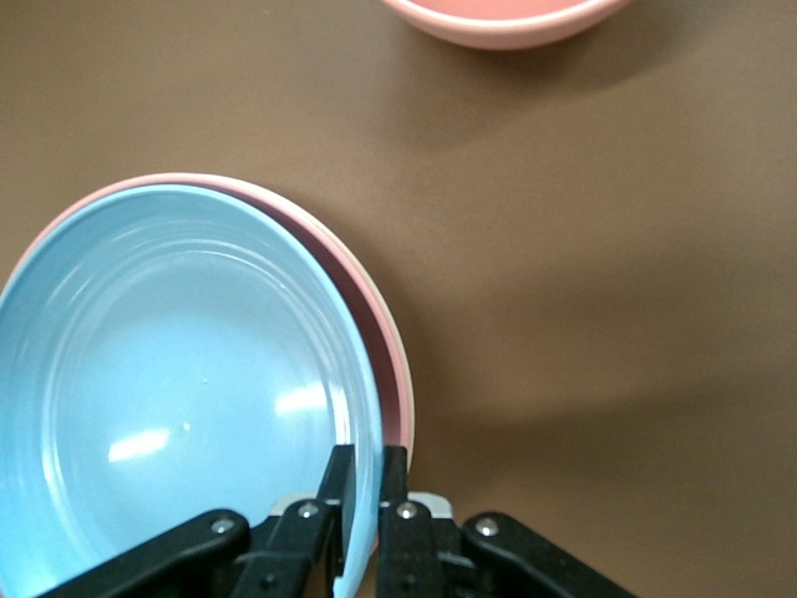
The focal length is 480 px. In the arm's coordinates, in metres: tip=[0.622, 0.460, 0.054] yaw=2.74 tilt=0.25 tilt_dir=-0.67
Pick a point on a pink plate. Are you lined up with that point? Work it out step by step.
Pink plate: at (380, 338)
Going straight down, the gripper lands at: (369, 476)
Error right in the image ≈ 0.006 m
Error up in the image ≈ 0.047 m
Image right, in the arm's axes = (cos(yaw), sin(yaw)) = (cos(2.74), sin(2.74)) = (-0.920, 0.391)
Image up, in the arm's axes = (-sin(yaw), cos(yaw)) = (-0.391, -0.920)
Move = error right · image right + error up · image up = 0.006 · (-0.920, 0.391) + 0.047 · (-0.391, -0.920) = (-0.024, -0.041) m
Target = tip + move = (0.622, 0.460) + (-0.024, -0.041) = (0.598, 0.419) m
Length of the move = √((-0.024)² + (-0.041)²) = 0.048 m
Lined up (within 0.02 m)? 0.048 ≥ 0.02, so no
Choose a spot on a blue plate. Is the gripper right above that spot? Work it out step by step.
Blue plate: at (174, 388)
Going straight down, the gripper lands at: (369, 476)
Error right in the image ≈ -0.070 m
Error up in the image ≈ 0.029 m
Image right, in the arm's axes = (cos(yaw), sin(yaw)) = (cos(2.74), sin(2.74)) = (-0.920, 0.391)
Image up, in the arm's axes = (-sin(yaw), cos(yaw)) = (-0.391, -0.920)
Move = error right · image right + error up · image up = -0.070 · (-0.920, 0.391) + 0.029 · (-0.391, -0.920) = (0.053, -0.054) m
Target = tip + move = (0.622, 0.460) + (0.053, -0.054) = (0.675, 0.406) m
Length of the move = √(0.053² + (-0.054)²) = 0.076 m
Lined up (within 0.02 m)? 0.076 ≥ 0.02, so no
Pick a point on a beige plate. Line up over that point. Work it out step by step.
Beige plate: at (406, 409)
Going straight down, the gripper lands at: (369, 476)
Error right in the image ≈ 0.013 m
Error up in the image ≈ 0.023 m
Image right, in the arm's axes = (cos(yaw), sin(yaw)) = (cos(2.74), sin(2.74)) = (-0.920, 0.391)
Image up, in the arm's axes = (-sin(yaw), cos(yaw)) = (-0.391, -0.920)
Move = error right · image right + error up · image up = 0.013 · (-0.920, 0.391) + 0.023 · (-0.391, -0.920) = (-0.021, -0.016) m
Target = tip + move = (0.622, 0.460) + (-0.021, -0.016) = (0.601, 0.444) m
Length of the move = √((-0.021)² + (-0.016)²) = 0.026 m
Lined up before moving (within 0.02 m)? 0.026 ≥ 0.02, so no
